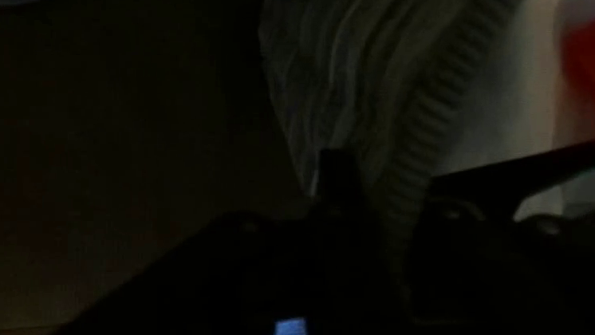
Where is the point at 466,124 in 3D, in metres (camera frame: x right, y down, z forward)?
(0.070, -0.018, 0.251)

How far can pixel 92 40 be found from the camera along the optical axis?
362 mm

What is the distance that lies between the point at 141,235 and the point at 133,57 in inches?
5.54

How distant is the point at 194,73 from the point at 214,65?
1.5 cm

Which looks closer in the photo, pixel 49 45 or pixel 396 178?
pixel 396 178

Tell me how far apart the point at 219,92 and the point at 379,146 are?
0.914 ft

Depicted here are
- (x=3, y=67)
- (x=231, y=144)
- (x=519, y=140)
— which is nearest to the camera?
(x=519, y=140)

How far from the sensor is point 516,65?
24.2cm

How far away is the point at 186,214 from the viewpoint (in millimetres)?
443

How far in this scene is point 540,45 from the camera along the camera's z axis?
0.801 feet

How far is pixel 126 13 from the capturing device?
36.0 cm

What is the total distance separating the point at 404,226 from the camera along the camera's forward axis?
136 mm

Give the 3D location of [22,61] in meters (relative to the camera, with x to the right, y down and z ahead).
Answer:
(-0.175, -0.068, 0.357)

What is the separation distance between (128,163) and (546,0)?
0.938 ft

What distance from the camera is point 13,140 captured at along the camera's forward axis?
37.9 cm

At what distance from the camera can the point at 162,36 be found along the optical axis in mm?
373

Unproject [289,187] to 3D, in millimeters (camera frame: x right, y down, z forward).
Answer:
(-7, 16, 460)

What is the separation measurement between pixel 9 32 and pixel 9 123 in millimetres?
62

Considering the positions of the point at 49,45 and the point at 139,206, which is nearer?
the point at 49,45

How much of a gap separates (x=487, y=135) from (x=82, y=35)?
0.25 metres

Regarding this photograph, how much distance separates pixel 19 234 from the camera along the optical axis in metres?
0.41

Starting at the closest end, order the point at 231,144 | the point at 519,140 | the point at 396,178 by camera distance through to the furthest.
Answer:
1. the point at 396,178
2. the point at 519,140
3. the point at 231,144

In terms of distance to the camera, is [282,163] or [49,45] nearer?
[49,45]
